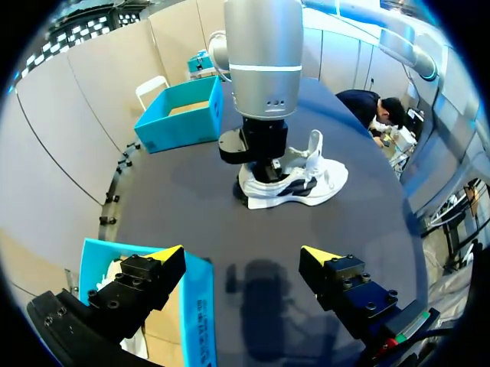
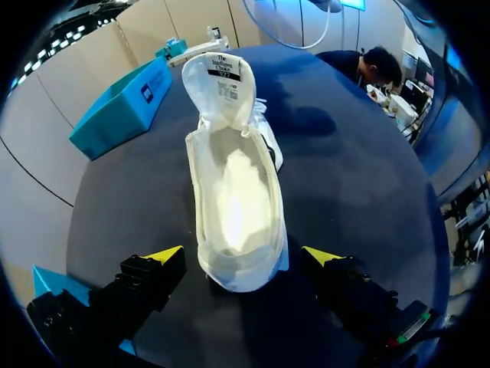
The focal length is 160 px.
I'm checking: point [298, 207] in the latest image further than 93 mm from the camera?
yep
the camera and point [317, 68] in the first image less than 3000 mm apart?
yep
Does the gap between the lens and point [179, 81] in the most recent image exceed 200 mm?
yep
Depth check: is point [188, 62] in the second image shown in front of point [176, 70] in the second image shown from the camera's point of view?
yep
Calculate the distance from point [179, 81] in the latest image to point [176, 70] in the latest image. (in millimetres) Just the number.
232
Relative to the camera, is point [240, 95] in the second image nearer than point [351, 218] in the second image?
yep
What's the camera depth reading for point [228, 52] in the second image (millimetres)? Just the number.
639
